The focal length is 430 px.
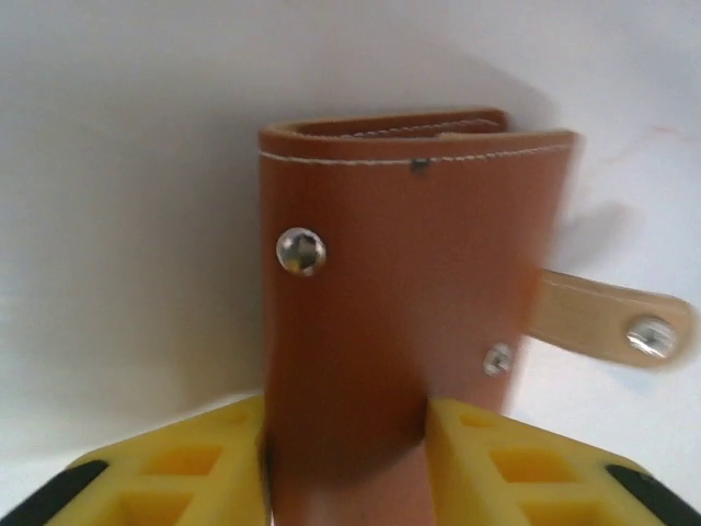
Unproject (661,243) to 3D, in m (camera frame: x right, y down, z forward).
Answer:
(0.118, -0.007, 0.161)

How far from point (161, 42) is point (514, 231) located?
7.4cm

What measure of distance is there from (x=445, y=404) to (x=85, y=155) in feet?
0.26

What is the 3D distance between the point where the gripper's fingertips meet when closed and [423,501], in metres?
0.03

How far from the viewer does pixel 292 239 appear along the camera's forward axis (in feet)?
0.22

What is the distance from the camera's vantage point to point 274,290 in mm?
73

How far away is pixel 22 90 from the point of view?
6.3 centimetres

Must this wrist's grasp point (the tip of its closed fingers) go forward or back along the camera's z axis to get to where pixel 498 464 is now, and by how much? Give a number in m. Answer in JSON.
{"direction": "back", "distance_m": 0.025}

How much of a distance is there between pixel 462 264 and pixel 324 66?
4.6cm

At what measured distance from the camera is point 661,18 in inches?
4.52

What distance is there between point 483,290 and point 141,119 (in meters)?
0.07

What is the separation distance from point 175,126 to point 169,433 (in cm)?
5.3

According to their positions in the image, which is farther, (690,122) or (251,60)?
(690,122)

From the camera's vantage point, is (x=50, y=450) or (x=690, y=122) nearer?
(x=50, y=450)

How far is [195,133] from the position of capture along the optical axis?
76 mm

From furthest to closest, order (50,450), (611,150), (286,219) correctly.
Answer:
(611,150)
(50,450)
(286,219)

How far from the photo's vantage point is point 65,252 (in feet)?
0.24

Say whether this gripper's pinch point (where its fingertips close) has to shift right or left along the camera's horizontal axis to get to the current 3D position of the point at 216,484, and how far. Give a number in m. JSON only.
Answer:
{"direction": "left", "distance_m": 0.020}

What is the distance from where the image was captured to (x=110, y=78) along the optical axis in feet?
0.22

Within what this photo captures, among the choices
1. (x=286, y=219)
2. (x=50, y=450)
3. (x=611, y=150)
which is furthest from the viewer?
(x=611, y=150)

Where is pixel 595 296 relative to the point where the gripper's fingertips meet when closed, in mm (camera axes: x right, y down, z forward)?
(57, -26, 7)

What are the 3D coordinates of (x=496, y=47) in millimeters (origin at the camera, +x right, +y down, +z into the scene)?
(33, -48, 96)

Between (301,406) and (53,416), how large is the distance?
0.05 metres

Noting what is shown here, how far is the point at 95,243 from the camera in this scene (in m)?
0.08

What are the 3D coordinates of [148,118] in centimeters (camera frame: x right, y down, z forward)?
(-3.4, -2.4, 7.2)

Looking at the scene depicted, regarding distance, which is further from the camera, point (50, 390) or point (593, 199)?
point (593, 199)

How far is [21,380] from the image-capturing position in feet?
0.26
